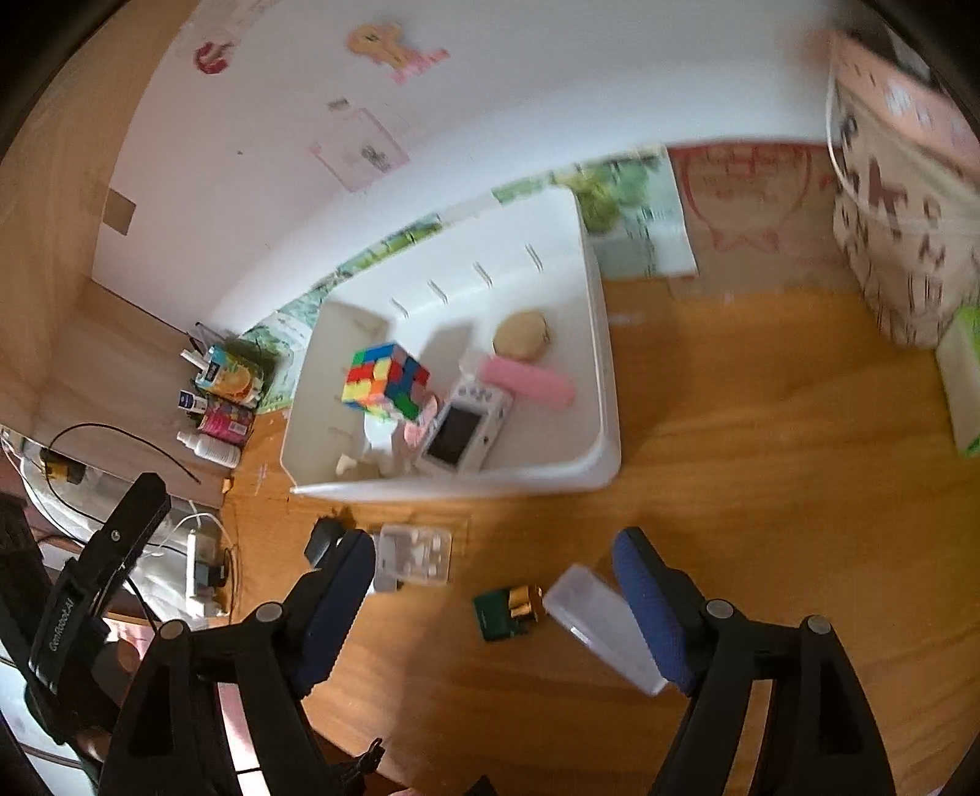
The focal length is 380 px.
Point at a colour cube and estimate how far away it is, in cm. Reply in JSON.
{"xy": [386, 382], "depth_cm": 31.1}
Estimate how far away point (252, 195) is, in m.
0.272
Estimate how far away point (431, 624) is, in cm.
29.5
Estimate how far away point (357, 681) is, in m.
0.311
